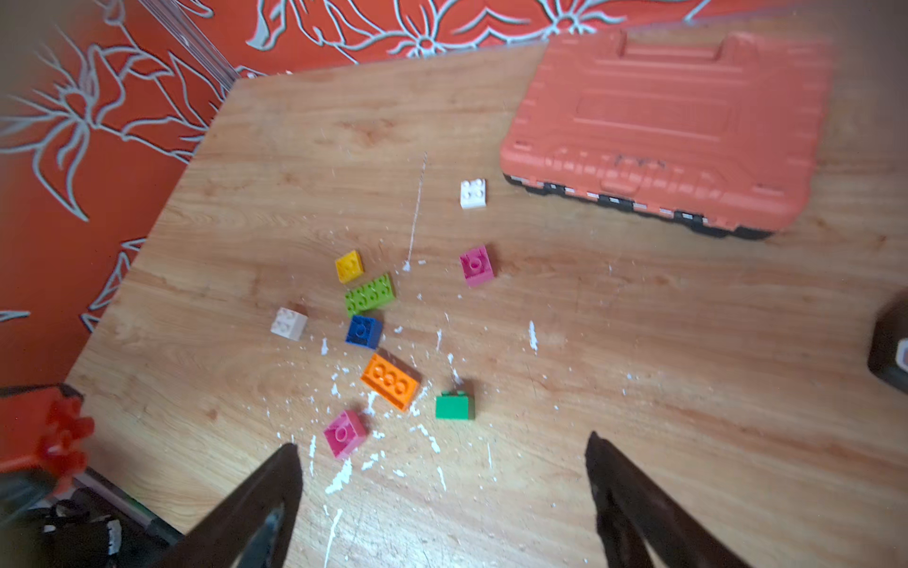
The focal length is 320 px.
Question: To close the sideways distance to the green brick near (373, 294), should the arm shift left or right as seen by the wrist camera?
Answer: left

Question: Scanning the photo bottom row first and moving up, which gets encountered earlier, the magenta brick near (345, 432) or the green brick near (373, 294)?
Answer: the magenta brick

